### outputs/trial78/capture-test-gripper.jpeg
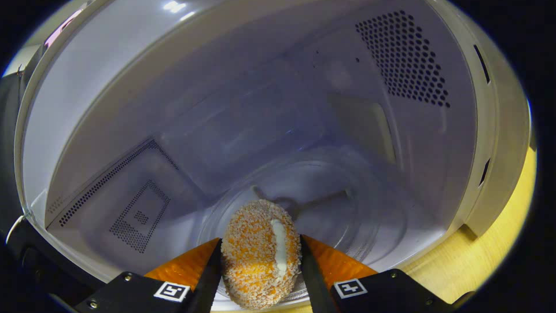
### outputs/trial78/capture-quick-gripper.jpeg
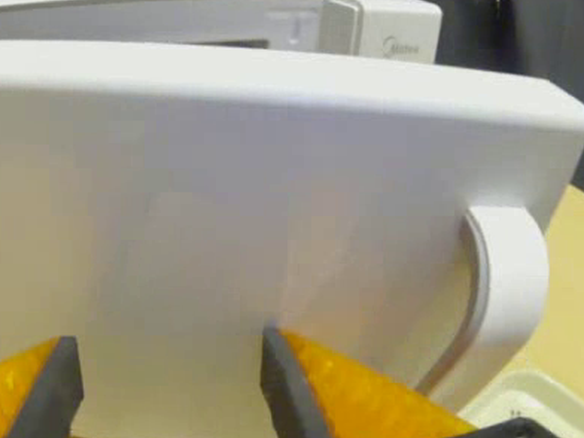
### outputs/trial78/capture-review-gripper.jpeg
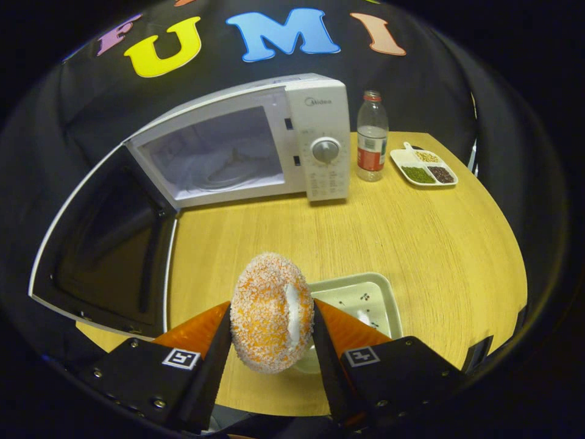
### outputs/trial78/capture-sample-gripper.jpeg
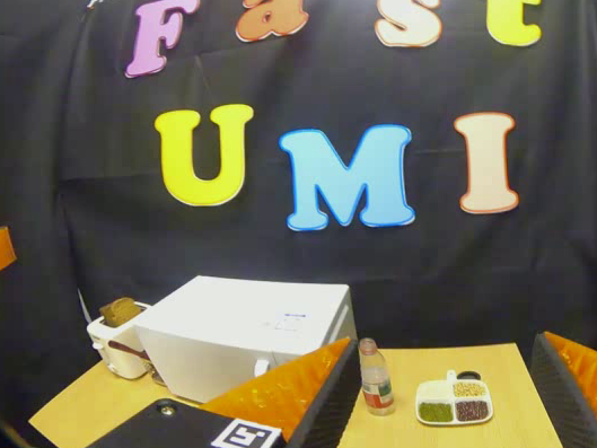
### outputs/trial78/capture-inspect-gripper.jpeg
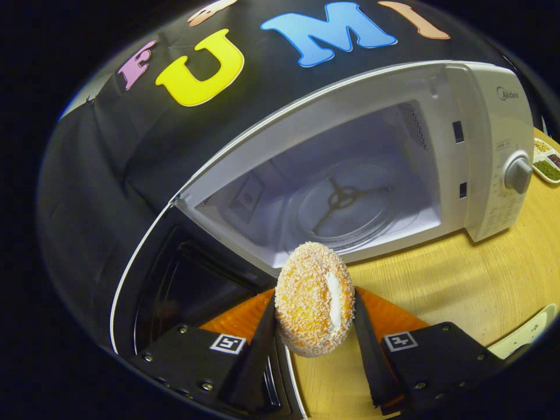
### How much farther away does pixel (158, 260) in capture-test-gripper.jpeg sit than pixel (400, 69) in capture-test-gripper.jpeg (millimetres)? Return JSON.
{"value_mm": 72}

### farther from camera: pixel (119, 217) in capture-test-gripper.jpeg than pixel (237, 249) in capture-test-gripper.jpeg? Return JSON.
{"value": true}

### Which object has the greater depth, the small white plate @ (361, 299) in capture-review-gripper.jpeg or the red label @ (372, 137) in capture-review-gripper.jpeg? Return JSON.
{"value": "red label"}

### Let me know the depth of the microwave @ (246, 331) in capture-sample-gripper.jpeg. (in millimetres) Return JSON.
{"value_mm": 641}

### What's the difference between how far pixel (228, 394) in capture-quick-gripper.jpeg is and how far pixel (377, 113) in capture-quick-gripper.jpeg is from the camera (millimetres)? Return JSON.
{"value_mm": 83}

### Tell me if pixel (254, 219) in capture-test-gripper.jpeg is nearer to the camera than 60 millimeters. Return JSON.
{"value": false}

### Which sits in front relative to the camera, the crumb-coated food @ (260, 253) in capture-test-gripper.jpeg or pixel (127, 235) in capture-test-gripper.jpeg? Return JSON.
{"value": "crumb-coated food @ (260, 253) in capture-test-gripper.jpeg"}

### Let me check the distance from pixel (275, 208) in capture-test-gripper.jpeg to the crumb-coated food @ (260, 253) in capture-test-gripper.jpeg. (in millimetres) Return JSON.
{"value_mm": 39}

